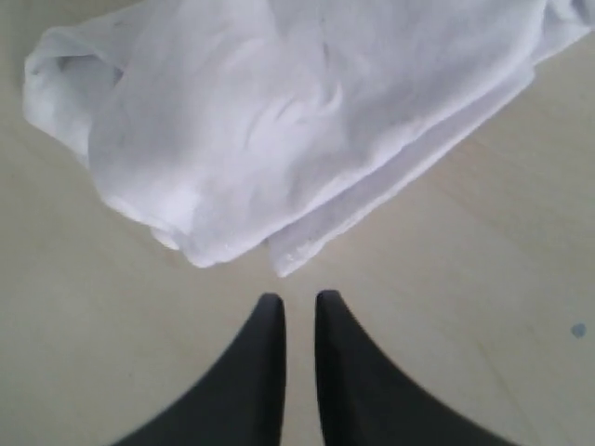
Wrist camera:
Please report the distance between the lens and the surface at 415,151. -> 180 millimeters
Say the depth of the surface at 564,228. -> 160 millimeters
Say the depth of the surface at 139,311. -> 249 millimeters
